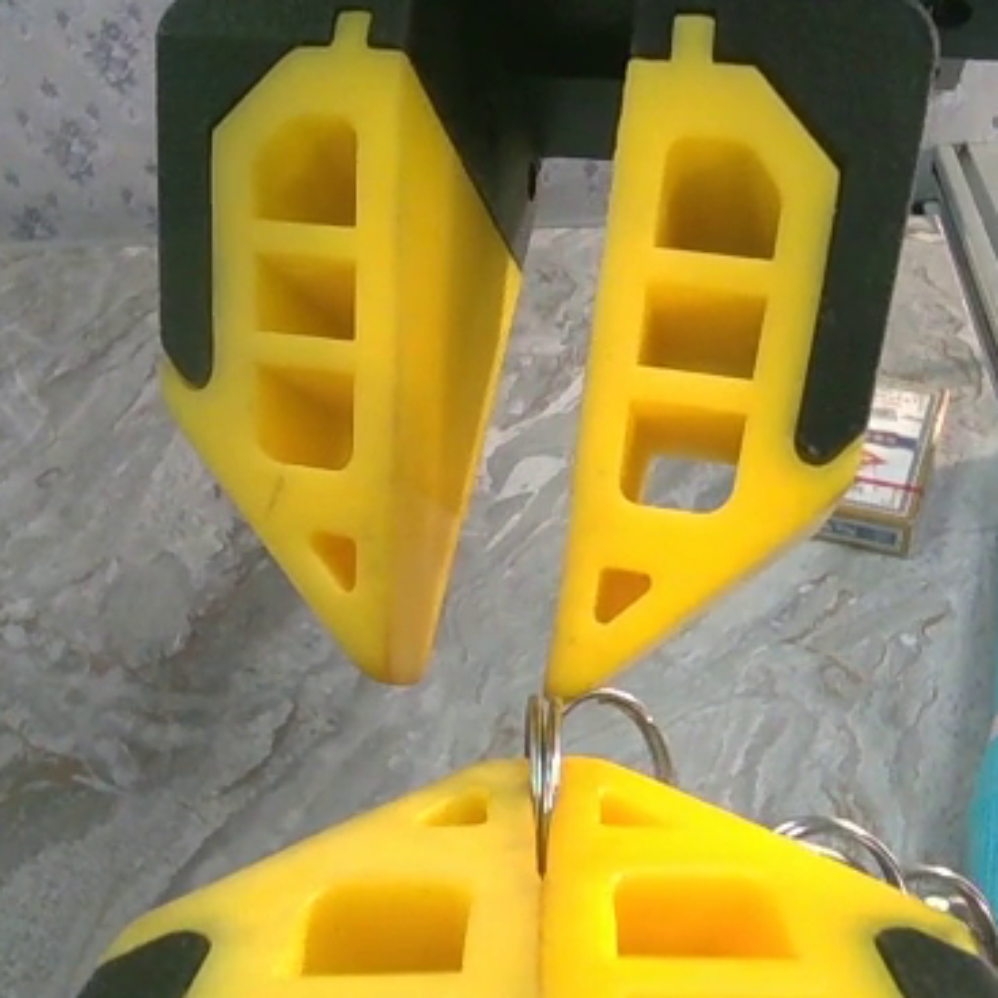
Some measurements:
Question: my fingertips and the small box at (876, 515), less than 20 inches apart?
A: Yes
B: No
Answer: A

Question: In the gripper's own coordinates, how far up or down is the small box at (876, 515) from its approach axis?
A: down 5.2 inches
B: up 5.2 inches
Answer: A

